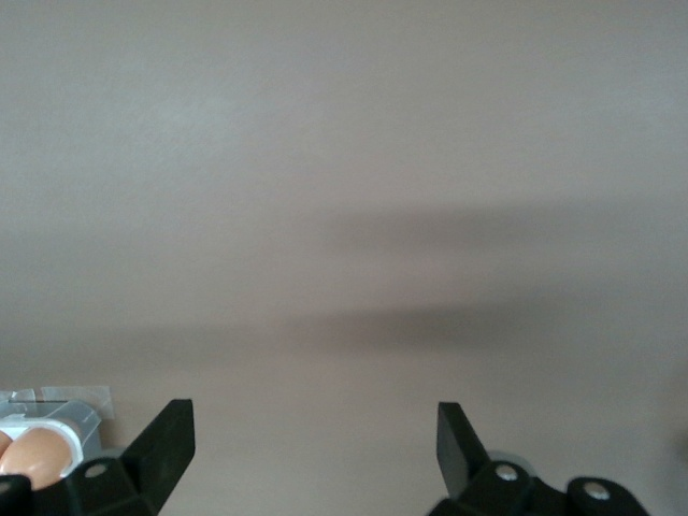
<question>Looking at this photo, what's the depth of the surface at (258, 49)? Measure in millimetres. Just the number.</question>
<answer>287</answer>
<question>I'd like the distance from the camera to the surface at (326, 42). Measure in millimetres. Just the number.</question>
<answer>286</answer>
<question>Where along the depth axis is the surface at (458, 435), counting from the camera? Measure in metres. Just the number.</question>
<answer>0.123</answer>
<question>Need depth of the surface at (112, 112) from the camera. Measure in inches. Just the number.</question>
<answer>11.7</answer>
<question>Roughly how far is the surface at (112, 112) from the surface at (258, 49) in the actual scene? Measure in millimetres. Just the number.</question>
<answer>115</answer>
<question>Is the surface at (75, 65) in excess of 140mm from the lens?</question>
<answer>Yes</answer>
